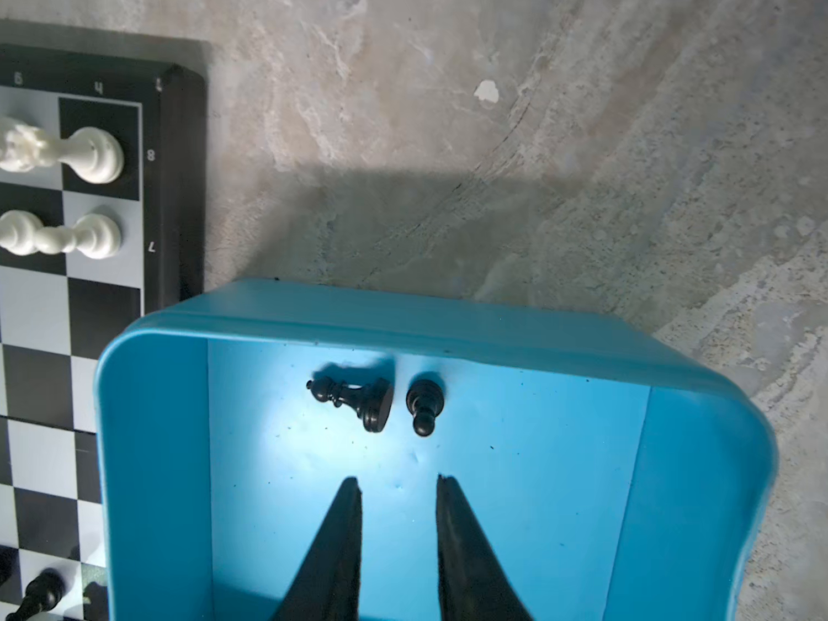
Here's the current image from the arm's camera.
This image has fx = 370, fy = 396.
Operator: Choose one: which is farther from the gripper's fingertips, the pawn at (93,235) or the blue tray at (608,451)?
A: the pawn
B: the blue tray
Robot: A
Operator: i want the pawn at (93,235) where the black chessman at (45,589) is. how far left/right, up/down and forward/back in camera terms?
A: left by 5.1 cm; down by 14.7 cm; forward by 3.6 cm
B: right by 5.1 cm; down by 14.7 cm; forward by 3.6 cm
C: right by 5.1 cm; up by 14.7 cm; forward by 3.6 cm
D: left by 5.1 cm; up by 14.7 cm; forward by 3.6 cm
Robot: A
